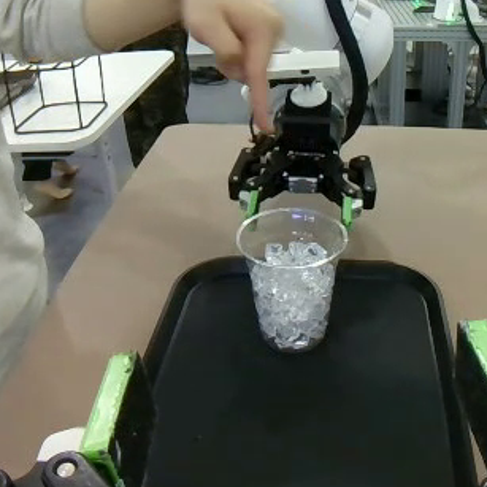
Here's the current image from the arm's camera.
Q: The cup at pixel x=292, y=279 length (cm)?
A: 12.1 centimeters
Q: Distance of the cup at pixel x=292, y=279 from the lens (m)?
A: 0.449 meters
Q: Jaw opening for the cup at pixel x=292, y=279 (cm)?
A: 7.3 centimeters
